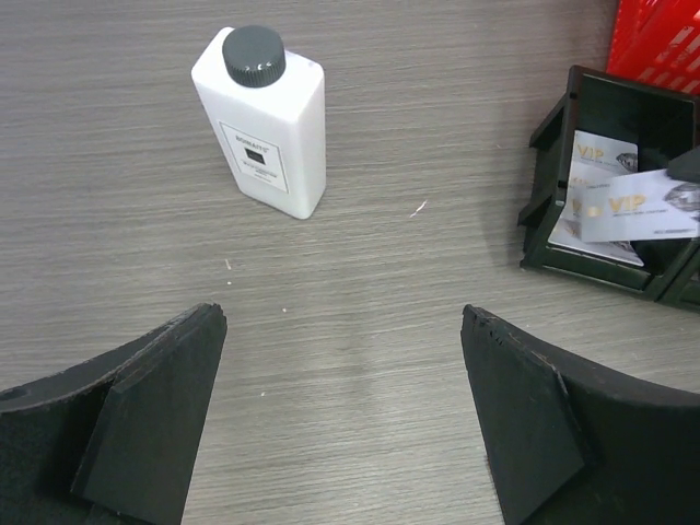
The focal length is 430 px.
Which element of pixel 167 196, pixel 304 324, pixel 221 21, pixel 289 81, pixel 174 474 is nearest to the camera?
pixel 174 474

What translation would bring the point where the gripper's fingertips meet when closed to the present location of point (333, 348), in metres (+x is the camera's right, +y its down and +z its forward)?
(-0.012, 0.054, 0.221)

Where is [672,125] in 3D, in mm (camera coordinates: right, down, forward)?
(293, -127, 387)

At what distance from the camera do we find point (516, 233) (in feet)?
1.350

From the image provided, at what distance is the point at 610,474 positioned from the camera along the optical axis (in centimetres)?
6.7

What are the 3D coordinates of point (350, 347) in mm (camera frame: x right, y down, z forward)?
(-1, 71, 372)

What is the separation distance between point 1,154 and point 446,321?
1.487 feet

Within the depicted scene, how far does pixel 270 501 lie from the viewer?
0.332 m

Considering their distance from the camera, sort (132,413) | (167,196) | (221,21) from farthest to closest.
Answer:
(221,21) → (167,196) → (132,413)

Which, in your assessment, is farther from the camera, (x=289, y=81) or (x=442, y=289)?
(x=442, y=289)

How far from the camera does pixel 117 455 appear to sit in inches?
3.16

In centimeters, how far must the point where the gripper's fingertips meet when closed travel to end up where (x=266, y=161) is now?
20.0

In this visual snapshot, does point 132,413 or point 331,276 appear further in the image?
point 331,276

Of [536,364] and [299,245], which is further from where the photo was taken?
[299,245]

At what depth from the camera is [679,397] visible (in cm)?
6.8

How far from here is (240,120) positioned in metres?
0.276

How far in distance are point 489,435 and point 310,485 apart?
0.259 m

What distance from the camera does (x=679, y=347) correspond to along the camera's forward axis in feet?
1.263

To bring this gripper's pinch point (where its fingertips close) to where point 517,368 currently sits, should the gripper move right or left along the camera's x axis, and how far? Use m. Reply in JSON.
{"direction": "right", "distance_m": 0.042}

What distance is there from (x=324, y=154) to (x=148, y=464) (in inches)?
11.30

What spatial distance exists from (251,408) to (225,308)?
0.287ft

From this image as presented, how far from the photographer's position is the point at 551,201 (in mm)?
339

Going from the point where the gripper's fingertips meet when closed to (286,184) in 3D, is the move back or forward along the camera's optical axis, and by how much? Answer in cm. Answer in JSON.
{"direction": "forward", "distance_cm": 19.1}

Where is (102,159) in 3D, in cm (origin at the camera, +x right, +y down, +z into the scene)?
(-24.3, -10.3, 41.5)

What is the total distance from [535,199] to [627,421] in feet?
1.122

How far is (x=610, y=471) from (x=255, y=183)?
0.335m

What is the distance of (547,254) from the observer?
362mm
